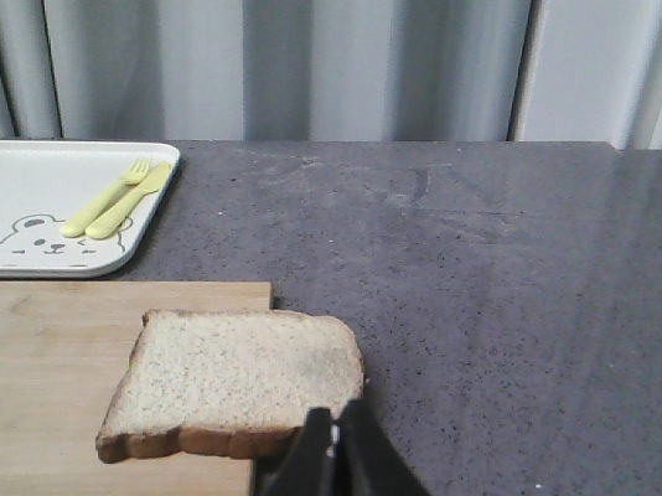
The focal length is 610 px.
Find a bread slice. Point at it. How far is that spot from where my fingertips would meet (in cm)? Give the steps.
Where the fingertips would meet: pixel (348, 450), depth ≈ 11.7 cm
Bread slice: pixel (226, 383), depth ≈ 34.1 cm
Forward = object depth − fingertip depth = 34.1 − 11.7 = 22.4 cm
Right of the fingertips ≈ -6.3 cm
Down from the fingertips ≈ 2.4 cm
Total distance = √(forward² + right² + down²) = √(22.4² + (-6.3)² + 2.4²) = 23.4 cm
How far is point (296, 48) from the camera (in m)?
0.718
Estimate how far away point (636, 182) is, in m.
0.660
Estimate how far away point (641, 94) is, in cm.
71.0
